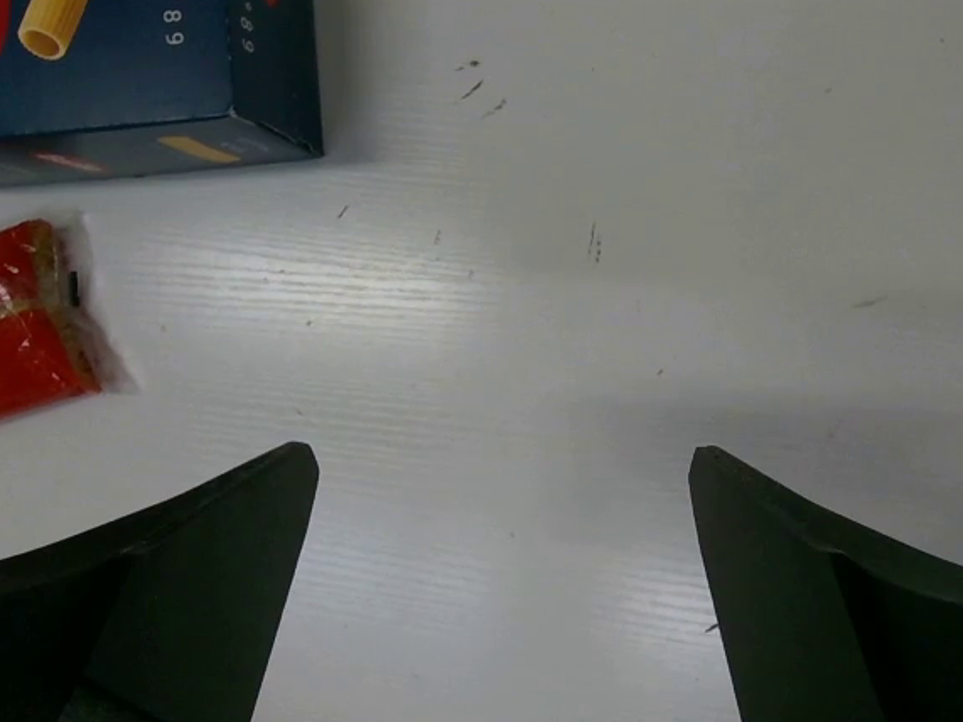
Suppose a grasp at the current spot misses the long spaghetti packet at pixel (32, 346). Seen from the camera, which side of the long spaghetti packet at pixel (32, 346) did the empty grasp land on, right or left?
right
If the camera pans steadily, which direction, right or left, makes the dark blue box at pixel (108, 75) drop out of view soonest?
right
